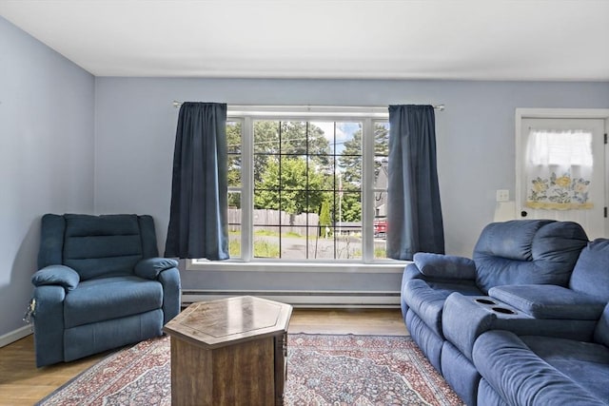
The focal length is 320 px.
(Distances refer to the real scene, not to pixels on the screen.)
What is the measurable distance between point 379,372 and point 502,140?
2.61 metres

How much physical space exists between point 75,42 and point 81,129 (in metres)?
0.82

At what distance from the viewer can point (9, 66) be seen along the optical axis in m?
2.37

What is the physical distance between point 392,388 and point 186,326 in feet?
4.05

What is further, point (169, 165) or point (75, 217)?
point (169, 165)

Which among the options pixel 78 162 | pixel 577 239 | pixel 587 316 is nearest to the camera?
pixel 587 316

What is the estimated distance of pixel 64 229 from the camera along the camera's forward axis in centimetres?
263

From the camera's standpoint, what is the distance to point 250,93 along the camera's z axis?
326 centimetres

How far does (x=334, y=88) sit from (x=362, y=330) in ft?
7.59

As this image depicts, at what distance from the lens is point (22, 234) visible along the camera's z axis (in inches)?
97.3

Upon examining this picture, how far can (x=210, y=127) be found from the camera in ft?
10.2

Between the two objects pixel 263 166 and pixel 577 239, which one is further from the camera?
pixel 263 166

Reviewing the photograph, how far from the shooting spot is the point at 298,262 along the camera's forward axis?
3342 millimetres

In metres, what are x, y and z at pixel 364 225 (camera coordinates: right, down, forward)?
(0.63, 0.24, 3.36)

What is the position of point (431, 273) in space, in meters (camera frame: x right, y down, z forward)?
(1.01, 0.56, 2.54)

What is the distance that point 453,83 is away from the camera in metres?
3.27

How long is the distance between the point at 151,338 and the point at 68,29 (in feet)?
8.00

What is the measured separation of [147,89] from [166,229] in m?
1.44

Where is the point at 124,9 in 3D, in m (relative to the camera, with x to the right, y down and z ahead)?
(-1.21, -1.30, 2.15)

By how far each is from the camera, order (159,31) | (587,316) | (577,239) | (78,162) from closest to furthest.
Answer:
1. (587,316)
2. (577,239)
3. (159,31)
4. (78,162)

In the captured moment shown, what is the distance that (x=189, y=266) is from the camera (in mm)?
3232

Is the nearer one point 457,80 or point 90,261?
point 90,261

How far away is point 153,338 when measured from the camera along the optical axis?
2.51m
